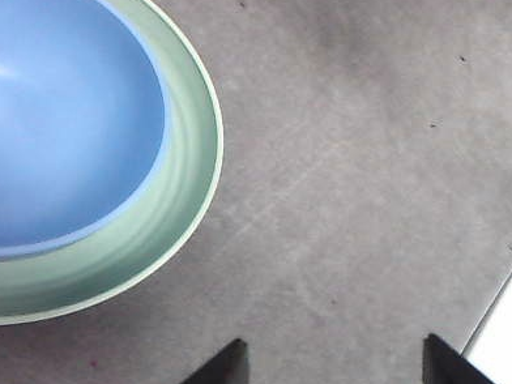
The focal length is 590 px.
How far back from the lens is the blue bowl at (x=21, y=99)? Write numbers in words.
twenty-nine centimetres

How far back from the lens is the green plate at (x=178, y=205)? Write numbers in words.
twenty-eight centimetres

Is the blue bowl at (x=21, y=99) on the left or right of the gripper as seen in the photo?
left

